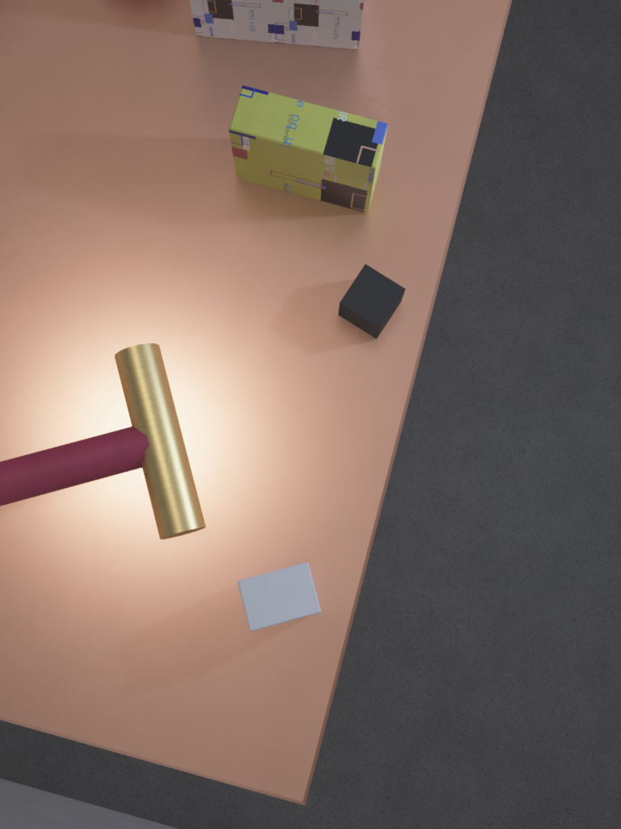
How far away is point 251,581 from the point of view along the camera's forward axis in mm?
549

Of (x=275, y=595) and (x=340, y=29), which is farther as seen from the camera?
(x=340, y=29)

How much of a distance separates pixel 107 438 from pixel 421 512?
37.64 inches

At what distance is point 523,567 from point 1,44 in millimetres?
1071

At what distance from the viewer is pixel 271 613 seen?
0.546 metres

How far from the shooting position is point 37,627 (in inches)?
22.98

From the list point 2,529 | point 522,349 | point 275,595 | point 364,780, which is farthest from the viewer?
point 522,349

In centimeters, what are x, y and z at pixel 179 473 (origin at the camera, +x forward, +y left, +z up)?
(57.4, 7.4, -3.3)

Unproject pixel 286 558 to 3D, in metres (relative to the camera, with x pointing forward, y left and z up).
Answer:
(0.591, 0.014, -0.083)

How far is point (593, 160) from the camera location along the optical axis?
157.6 centimetres

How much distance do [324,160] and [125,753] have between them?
1.147 ft

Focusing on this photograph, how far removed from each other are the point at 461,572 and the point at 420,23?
96.3 cm

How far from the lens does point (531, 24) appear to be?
5.289ft

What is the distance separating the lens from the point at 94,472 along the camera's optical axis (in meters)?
0.577

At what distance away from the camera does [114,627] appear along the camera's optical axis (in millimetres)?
584

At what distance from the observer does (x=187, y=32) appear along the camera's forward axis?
0.645 m

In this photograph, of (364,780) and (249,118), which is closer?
(249,118)

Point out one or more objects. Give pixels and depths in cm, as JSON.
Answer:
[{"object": "cube", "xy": [370, 301], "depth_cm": 58.8}, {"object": "block", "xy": [279, 597], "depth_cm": 54.7}]
